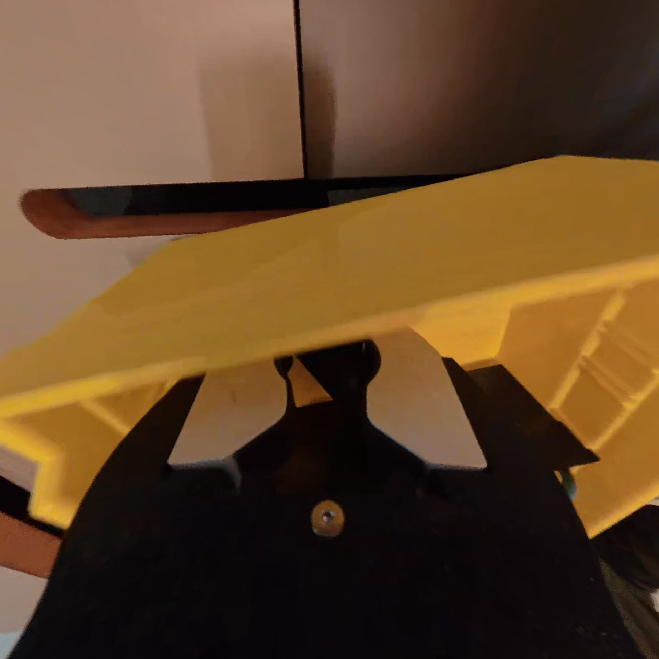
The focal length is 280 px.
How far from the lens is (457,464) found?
0.06 meters

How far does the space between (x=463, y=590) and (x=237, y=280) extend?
0.239 feet

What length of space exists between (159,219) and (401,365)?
0.12m

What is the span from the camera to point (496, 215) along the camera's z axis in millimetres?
73

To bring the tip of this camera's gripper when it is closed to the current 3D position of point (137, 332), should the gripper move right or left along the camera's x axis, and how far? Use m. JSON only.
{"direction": "left", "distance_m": 0.039}

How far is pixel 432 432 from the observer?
68 millimetres

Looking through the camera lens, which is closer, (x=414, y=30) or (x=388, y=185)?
(x=414, y=30)

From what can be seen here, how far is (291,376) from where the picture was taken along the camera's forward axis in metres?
0.19

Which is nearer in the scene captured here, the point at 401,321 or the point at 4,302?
the point at 401,321

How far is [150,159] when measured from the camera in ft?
0.36

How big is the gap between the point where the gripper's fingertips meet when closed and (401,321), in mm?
99

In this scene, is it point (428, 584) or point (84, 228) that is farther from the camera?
point (84, 228)

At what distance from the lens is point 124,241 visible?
128mm

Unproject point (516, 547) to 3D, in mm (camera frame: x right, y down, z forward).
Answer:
(31, 36, 46)

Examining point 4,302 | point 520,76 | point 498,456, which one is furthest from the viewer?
point 4,302

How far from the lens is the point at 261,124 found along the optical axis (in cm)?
10.7

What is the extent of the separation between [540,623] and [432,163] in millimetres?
143

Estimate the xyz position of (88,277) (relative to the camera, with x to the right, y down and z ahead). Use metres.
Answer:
(-0.119, -0.026, 0.137)

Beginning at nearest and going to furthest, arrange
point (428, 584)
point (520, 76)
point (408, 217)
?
1. point (428, 584)
2. point (408, 217)
3. point (520, 76)

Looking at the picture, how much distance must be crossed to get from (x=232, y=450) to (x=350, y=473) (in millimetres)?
109

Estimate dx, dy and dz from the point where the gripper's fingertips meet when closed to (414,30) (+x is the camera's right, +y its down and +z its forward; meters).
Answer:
(0.030, -0.093, -0.047)

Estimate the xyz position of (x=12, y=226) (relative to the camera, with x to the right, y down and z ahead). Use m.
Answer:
(-0.136, -0.044, 0.119)

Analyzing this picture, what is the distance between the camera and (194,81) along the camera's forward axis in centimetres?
9.7

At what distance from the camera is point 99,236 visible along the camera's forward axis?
12.6cm

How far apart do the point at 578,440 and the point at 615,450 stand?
18 millimetres

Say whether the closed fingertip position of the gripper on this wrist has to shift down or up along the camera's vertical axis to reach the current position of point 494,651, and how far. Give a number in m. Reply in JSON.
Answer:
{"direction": "down", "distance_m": 0.053}

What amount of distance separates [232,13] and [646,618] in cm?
143.8
